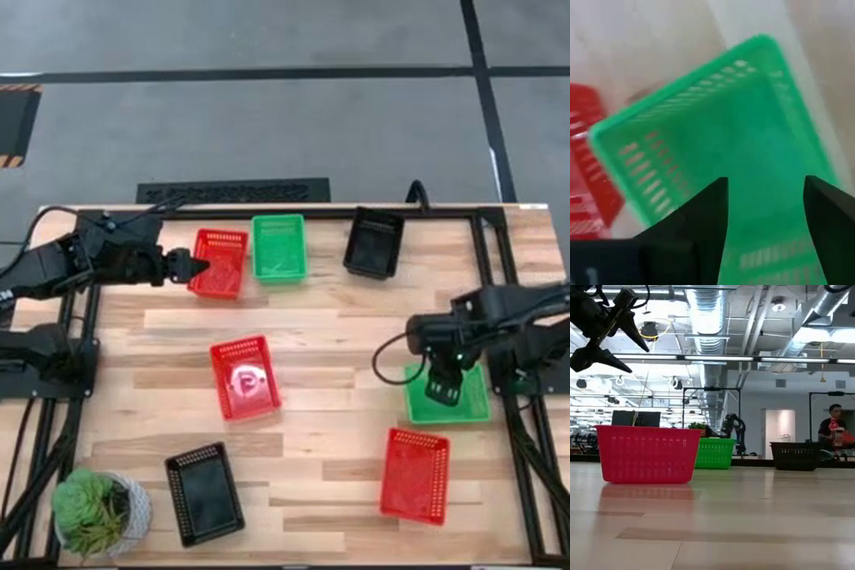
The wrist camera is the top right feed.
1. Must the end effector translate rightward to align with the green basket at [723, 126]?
no
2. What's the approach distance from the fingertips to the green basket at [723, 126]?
8.6cm
